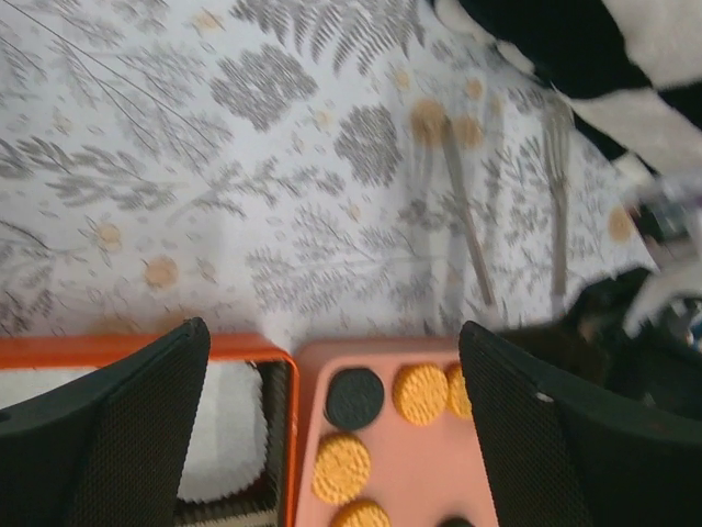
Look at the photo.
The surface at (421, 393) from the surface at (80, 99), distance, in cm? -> The distance is about 30.2 centimeters.
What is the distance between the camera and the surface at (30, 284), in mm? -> Roughly 266 millimeters from the viewpoint.
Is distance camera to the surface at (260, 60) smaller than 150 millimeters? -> No.
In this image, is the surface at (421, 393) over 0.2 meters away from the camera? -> Yes.
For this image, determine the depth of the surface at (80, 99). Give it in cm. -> Looks like 27.4 centimeters.
